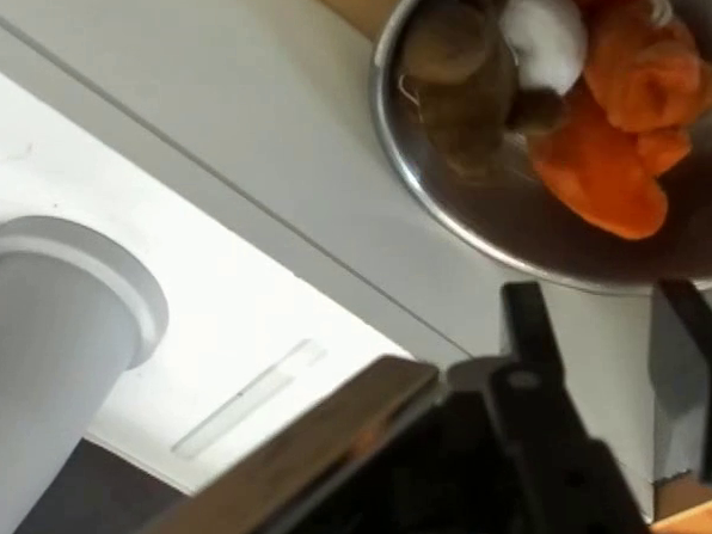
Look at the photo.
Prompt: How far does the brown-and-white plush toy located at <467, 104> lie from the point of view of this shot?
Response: 21.5 centimeters

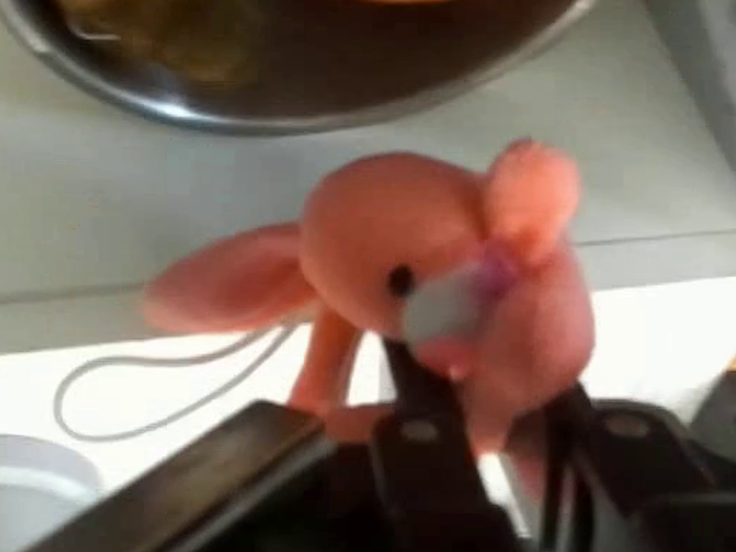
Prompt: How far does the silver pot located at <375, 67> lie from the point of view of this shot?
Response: 20.7 centimeters

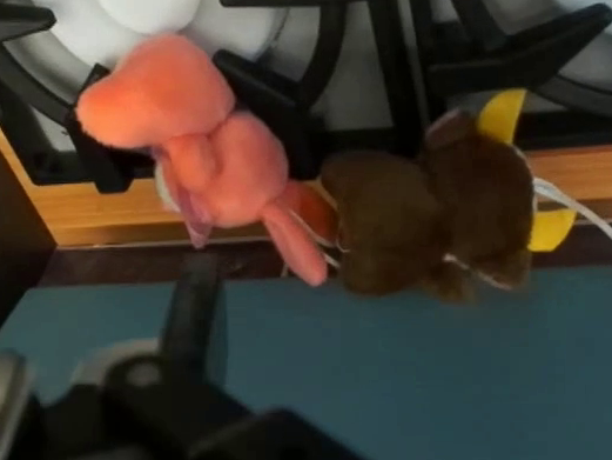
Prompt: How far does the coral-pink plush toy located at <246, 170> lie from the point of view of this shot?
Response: 23.7 centimeters

